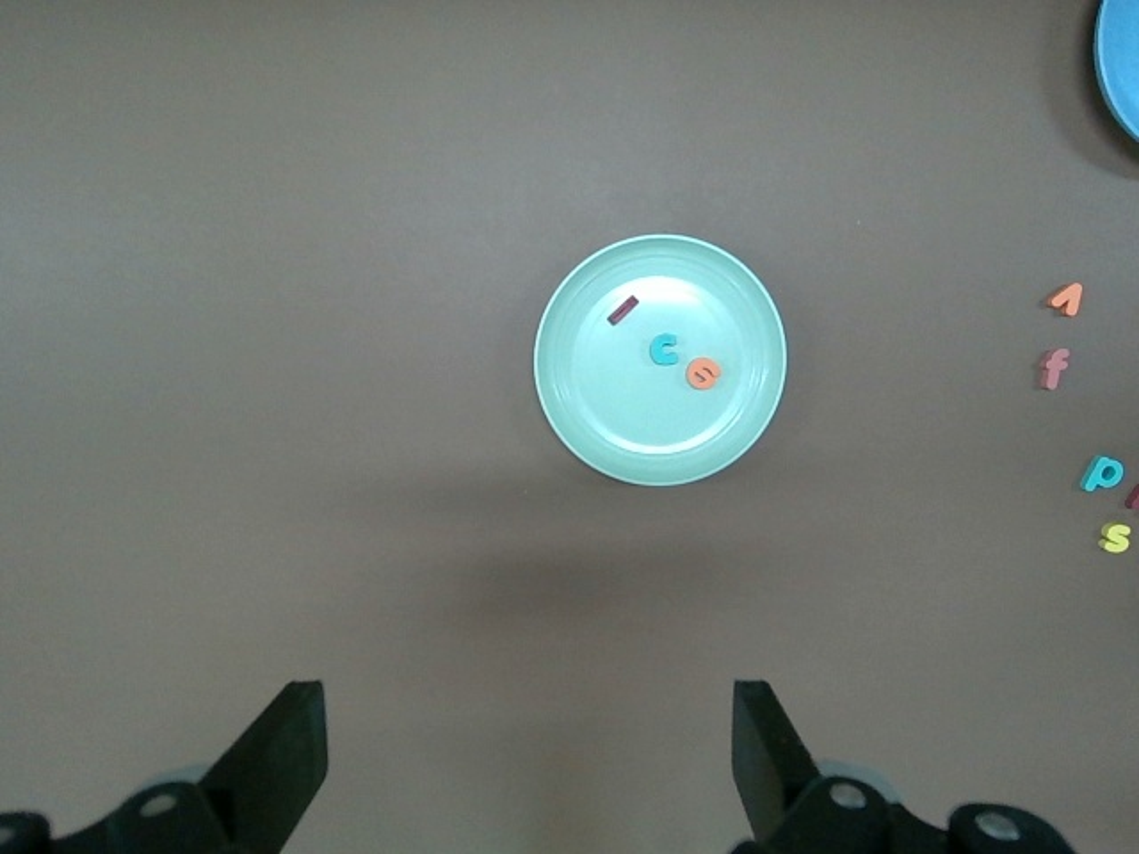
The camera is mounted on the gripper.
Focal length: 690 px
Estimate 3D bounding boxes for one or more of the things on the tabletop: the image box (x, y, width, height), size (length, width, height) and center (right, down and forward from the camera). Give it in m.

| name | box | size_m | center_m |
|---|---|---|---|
| blue plate | [534, 235, 253, 251] | [0.192, 0.192, 0.021] | [0.071, -0.051, 0.553] |

